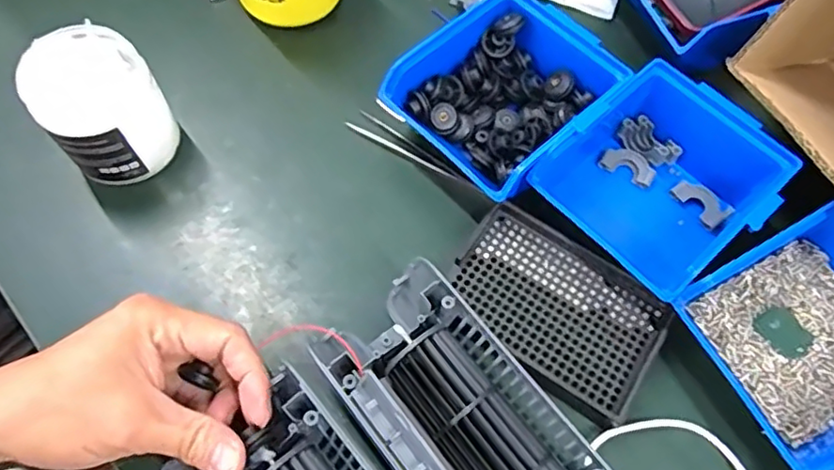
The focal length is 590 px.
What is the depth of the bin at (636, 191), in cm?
40.1
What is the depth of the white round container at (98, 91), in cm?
39.6
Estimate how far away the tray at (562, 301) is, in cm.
38.4
